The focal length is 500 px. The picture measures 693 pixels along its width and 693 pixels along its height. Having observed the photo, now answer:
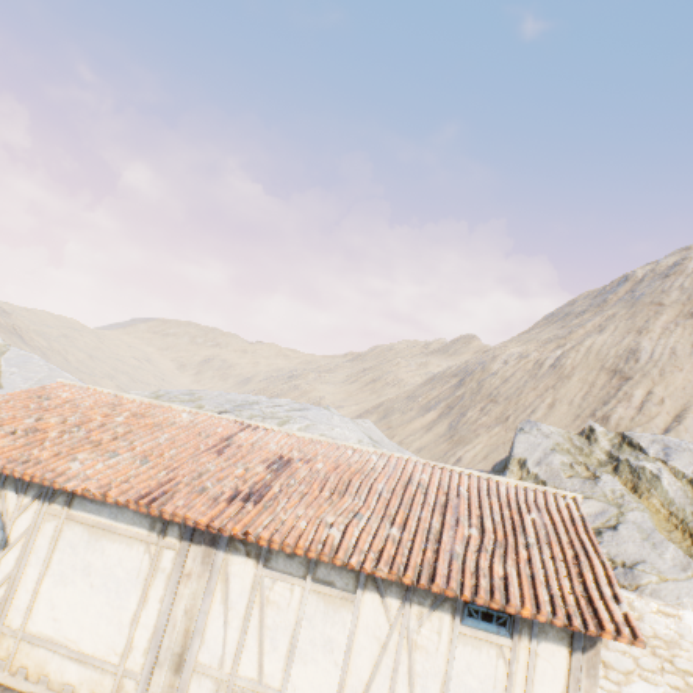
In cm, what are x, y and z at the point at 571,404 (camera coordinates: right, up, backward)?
(2073, -513, -4525)

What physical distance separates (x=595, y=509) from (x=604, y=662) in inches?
230

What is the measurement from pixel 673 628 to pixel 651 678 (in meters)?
0.95

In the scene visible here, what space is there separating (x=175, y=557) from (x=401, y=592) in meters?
3.56

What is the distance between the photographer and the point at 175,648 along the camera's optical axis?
8007 mm

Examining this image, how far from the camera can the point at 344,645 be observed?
24.8 feet

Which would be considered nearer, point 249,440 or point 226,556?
point 226,556

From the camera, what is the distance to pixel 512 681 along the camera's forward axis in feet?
23.0

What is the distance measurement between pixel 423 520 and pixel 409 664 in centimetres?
188

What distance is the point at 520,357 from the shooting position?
201ft

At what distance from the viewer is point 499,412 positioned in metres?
49.7

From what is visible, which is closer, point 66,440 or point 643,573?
point 66,440

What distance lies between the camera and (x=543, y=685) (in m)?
6.94

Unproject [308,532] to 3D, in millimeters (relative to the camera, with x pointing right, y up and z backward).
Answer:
(-497, -2613, -7467)

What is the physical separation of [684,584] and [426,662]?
7.49m

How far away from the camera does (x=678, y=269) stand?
62.4m

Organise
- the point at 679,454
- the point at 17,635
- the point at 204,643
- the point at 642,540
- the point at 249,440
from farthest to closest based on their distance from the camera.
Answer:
the point at 679,454
the point at 642,540
the point at 249,440
the point at 17,635
the point at 204,643

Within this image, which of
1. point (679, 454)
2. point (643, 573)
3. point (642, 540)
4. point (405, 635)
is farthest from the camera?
point (679, 454)

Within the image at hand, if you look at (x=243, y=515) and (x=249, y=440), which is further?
(x=249, y=440)

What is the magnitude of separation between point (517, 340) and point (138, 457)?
7418 cm

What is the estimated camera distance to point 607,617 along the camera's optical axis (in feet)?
21.1

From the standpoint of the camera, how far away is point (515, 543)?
7.95m

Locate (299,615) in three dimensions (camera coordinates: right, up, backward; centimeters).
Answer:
(-64, -386, -774)
